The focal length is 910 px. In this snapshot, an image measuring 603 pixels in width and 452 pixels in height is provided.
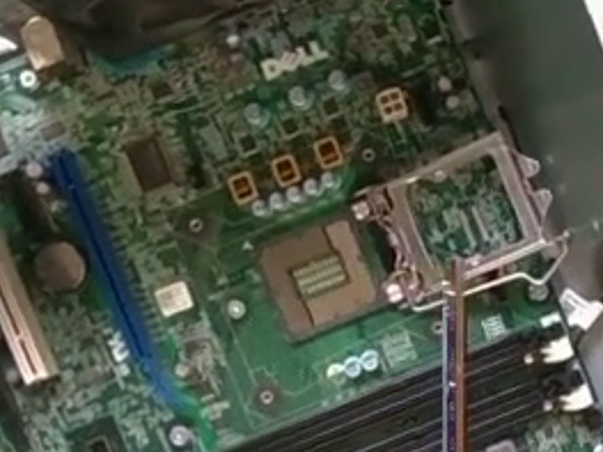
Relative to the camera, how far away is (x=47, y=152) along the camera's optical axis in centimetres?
37.9

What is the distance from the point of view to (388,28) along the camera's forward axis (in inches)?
14.56

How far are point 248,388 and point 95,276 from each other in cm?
7.7

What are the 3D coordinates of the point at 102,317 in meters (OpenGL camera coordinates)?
(-0.080, -0.038, -0.374)

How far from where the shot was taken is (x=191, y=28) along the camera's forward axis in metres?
0.325

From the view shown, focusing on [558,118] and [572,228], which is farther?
[572,228]

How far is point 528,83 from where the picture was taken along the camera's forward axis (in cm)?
31.5

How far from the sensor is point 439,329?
0.363 meters

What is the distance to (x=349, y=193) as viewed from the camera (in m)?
0.367

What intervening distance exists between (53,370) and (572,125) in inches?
8.84

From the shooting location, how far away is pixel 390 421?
1.174 ft

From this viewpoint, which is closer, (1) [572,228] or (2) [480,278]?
(1) [572,228]

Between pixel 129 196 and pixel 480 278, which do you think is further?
pixel 129 196

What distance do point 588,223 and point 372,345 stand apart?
0.345ft

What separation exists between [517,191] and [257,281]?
0.358 feet

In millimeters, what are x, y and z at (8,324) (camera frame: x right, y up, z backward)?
(-114, -39, -362)

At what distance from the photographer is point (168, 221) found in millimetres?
374
